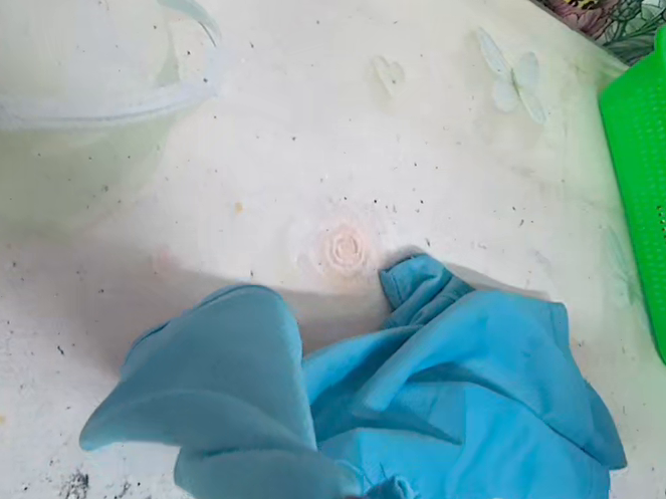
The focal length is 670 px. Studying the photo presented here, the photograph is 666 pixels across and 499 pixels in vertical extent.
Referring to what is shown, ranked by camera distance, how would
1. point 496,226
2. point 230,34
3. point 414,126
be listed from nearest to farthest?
point 230,34
point 414,126
point 496,226

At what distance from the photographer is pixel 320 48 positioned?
49.5cm

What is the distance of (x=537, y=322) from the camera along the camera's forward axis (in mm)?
527

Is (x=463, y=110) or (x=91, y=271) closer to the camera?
(x=91, y=271)

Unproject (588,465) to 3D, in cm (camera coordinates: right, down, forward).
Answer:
(19.2, 14.7, 53.1)

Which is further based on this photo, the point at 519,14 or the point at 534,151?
the point at 519,14

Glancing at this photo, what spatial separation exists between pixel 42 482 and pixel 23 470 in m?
0.01

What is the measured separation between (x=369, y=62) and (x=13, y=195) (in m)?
0.29

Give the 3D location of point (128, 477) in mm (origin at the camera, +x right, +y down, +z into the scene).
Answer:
(-99, 100, 344)

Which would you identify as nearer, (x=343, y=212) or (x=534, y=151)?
(x=343, y=212)

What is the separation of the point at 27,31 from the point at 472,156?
1.219 feet

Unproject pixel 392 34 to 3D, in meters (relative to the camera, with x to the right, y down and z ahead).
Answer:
(0.050, -0.172, 0.553)

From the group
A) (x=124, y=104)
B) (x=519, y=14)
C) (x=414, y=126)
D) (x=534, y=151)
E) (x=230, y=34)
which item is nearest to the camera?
(x=124, y=104)

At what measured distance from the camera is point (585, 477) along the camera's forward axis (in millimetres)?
527

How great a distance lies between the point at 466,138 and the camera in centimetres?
58.8

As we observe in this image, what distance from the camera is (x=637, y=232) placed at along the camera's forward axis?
0.73 m

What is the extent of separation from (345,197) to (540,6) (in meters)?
0.46

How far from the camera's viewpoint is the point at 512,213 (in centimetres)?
60.8

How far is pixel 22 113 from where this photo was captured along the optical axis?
13.47 inches

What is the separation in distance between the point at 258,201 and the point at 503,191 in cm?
27.0

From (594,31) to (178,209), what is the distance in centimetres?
66.3

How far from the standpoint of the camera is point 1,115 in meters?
0.33

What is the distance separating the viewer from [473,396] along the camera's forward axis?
0.45 metres
